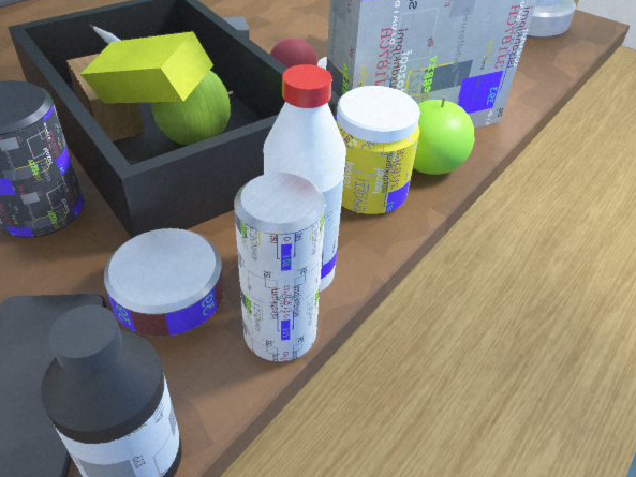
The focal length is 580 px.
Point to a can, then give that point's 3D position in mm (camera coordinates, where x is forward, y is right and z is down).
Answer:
(279, 263), at (335, -22, 14)

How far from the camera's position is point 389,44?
50.9cm

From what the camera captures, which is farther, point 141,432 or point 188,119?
point 188,119

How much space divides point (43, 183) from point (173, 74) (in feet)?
0.445

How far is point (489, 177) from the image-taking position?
23.20 inches

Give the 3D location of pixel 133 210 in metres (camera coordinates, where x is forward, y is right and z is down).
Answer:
(0.455, -0.145, -0.022)

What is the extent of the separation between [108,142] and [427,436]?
88.2 centimetres

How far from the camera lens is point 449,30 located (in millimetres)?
528

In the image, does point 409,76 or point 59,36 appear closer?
point 409,76

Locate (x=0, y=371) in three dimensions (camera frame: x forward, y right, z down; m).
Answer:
(0.386, -0.213, 0.089)

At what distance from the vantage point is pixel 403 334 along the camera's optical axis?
4.208 feet

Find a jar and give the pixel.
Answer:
[376, 147]

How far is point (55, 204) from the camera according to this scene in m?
0.473

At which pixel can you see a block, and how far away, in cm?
(148, 69), 47.4 cm

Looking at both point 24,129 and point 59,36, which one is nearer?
point 24,129

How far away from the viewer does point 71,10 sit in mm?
803

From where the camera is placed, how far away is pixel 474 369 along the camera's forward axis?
4.027 ft

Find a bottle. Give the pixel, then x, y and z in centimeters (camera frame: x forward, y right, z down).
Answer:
[111, 404], at (27.4, -9.8, 7.9)

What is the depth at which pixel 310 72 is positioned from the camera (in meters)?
0.356

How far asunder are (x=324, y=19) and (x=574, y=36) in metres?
0.351

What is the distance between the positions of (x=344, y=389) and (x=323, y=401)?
0.052 metres
